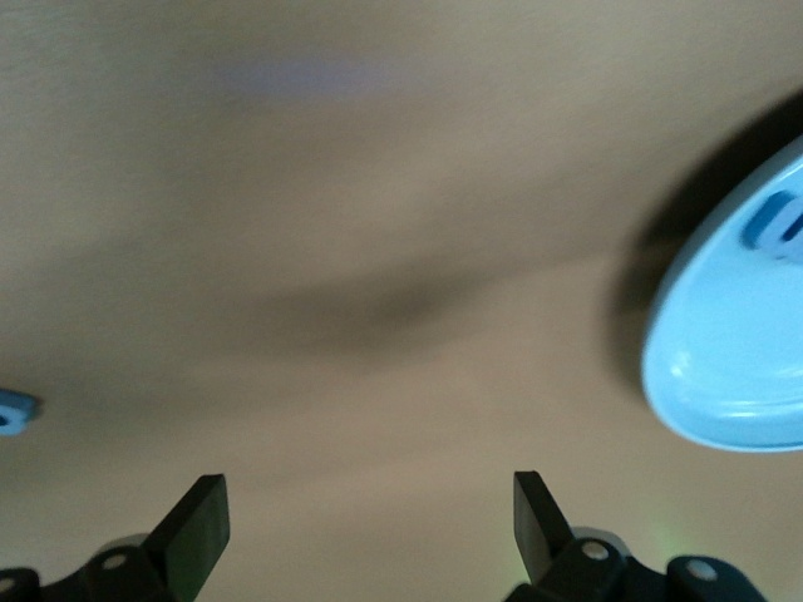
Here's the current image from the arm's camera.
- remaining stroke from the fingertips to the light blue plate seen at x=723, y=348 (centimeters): 6.9
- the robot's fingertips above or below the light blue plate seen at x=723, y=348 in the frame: below
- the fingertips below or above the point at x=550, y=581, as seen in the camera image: above
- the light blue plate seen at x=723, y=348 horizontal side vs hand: right
